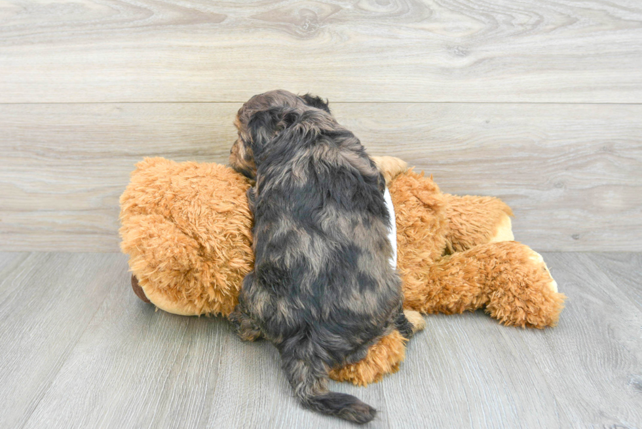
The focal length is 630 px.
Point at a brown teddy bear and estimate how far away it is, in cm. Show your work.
Location: (431, 251)
Opposite edges: (123, 228), (555, 284)
Apparent size = sqrt((555 - 123)^2 + (284 - 228)^2) = 436 px
Actual size ≈ 48.2 cm
Distance = focal length * actual size / apparent size = 630 * 48.2 / 436 = 69.6 cm
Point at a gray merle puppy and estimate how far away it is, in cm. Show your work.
Location: (314, 245)
Opposite edges: (290, 93), (342, 418)
Apparent size = sqrt((342 - 290)^2 + (418 - 93)^2) = 329 px
Actual size ≈ 32.2 cm
Distance = focal length * actual size / apparent size = 630 * 32.2 / 329 = 61.7 cm
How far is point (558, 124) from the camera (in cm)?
82.0
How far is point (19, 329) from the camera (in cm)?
72.2
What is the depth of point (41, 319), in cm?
74.0
